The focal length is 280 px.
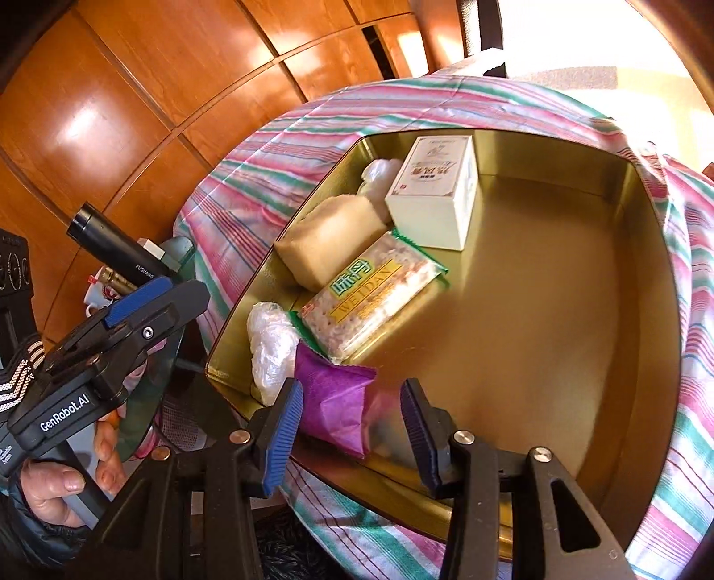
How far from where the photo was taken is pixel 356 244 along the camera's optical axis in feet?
0.677

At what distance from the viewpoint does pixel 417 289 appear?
0.182m

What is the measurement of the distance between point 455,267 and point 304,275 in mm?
114

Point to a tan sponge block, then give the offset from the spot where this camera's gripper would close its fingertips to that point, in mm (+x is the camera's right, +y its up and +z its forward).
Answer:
(328,241), offset (-17, 88, 64)

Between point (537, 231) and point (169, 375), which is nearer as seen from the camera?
point (537, 231)

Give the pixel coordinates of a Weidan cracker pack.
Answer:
[371,299]

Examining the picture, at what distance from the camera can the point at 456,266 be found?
192mm

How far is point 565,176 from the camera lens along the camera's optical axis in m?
0.169

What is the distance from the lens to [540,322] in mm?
148

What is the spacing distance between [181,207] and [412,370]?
2.611 feet

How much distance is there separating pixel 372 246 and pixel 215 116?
744 millimetres

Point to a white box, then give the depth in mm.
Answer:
(435, 196), 164 mm

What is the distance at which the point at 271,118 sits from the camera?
0.677m

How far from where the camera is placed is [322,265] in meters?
0.195

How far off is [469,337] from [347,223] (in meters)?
0.119

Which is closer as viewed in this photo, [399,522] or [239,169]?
[399,522]

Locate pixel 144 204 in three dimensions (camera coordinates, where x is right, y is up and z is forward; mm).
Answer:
(-577, 302, 564)

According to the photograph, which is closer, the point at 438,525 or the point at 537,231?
the point at 438,525

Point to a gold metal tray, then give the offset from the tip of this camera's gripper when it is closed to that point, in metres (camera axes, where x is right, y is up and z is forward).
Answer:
(558,321), offset (0.134, 0.030, 0.013)

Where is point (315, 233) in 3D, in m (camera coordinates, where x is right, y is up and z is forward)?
(-0.025, 0.056, 0.190)

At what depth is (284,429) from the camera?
0.088 metres

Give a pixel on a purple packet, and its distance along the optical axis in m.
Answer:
(337,402), 0.143 m
